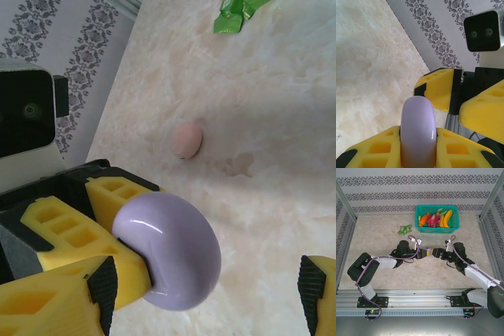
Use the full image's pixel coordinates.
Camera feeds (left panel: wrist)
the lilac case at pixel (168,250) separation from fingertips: 1.9 cm
